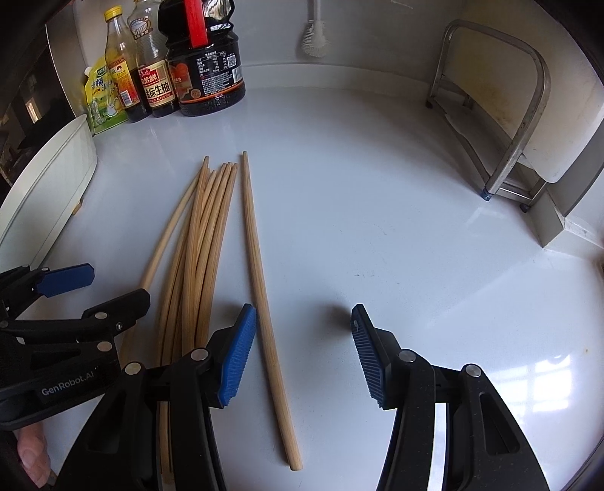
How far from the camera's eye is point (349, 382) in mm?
108

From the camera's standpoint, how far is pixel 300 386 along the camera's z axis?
0.107 metres

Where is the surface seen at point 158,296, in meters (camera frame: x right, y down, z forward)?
(-0.096, 0.026, 0.131)

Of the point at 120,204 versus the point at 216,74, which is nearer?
the point at 120,204

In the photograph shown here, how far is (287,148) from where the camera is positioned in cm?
20.1

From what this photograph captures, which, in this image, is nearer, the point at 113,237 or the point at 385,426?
the point at 385,426

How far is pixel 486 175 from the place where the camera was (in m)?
0.166

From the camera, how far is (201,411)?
0.051 m

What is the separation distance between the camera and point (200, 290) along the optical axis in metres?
0.130

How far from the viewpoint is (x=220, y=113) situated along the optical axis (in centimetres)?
25.1

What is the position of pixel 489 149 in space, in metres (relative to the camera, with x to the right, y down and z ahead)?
(0.220, -0.127, 0.185)

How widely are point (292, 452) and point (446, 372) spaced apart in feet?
0.275

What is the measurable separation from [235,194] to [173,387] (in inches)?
5.79

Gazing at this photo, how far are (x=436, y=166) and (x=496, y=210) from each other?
79mm

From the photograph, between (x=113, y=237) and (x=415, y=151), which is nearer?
(x=113, y=237)

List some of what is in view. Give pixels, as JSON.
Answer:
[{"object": "metal rack", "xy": [509, 125]}, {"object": "white brush", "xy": [313, 34]}]

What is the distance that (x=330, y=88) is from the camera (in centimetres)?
28.7

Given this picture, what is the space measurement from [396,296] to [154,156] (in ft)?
0.928
